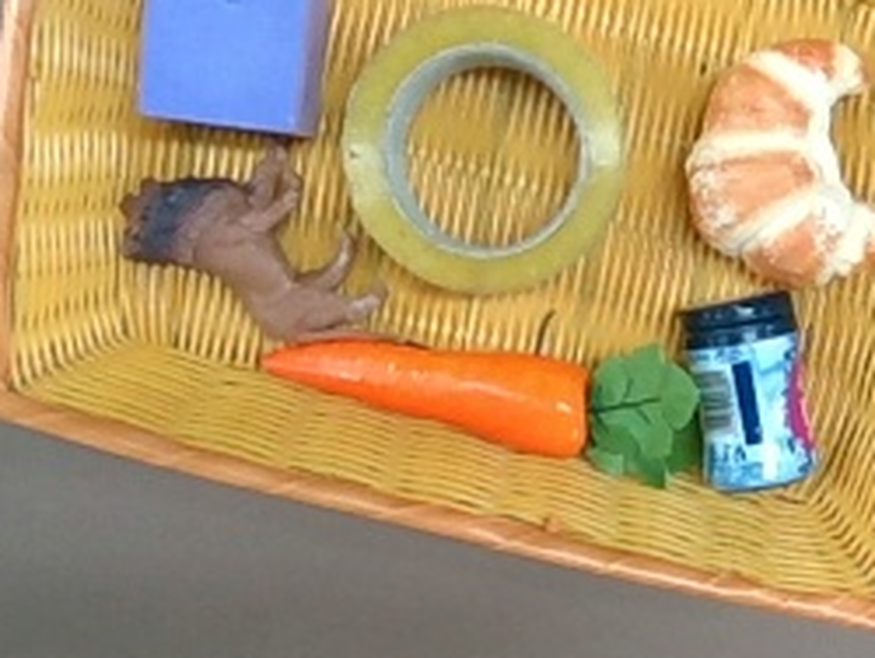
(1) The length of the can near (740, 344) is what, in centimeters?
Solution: Probably 7.7cm.
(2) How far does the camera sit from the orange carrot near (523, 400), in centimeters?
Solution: I'd estimate 56.5cm.
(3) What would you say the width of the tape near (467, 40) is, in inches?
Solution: Probably around 4.3in.
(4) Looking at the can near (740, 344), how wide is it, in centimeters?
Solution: 4.0cm or so.
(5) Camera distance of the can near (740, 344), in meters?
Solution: 0.552m, roughly.
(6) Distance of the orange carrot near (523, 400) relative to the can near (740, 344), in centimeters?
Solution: roughly 9.3cm
